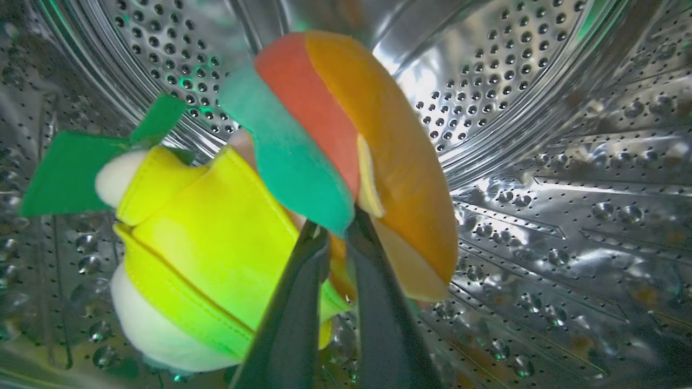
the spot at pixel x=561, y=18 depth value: 10.1 inches
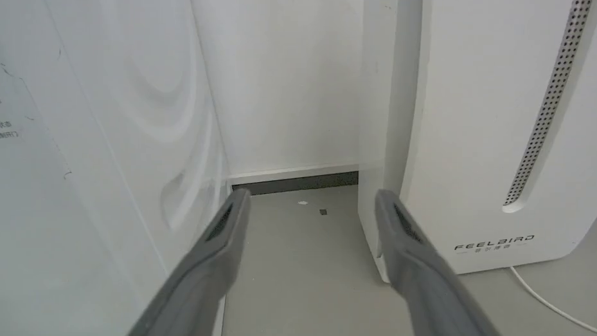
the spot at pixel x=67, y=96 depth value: 8.3 inches
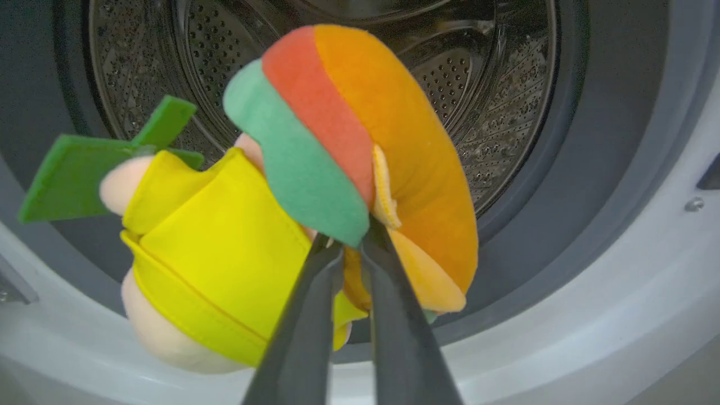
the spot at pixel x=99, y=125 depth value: 7.1 inches
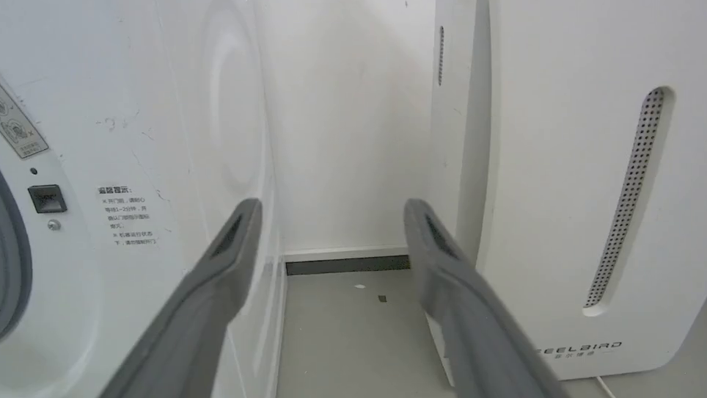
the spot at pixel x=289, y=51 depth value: 26.7 inches
